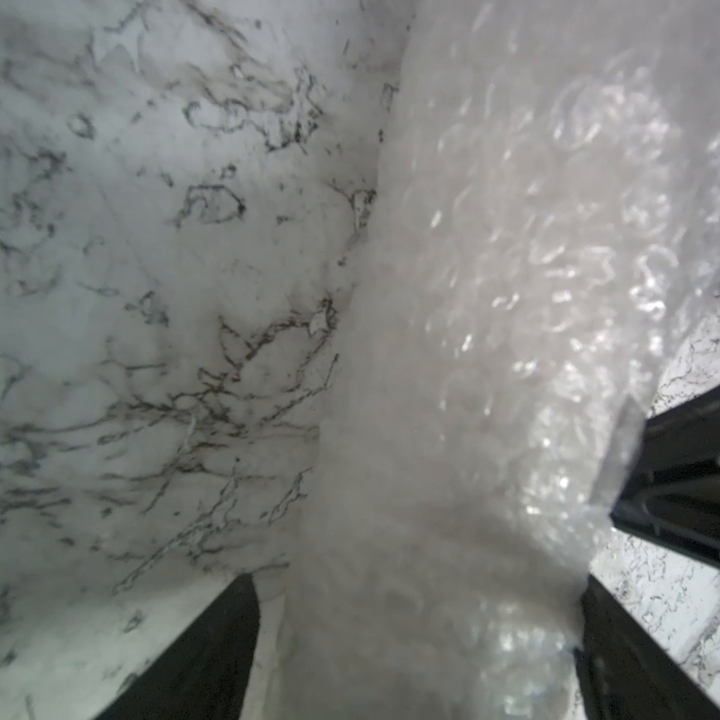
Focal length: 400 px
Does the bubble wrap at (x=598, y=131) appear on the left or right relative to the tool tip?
Right

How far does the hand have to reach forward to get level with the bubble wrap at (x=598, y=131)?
Roughly 0.014 m

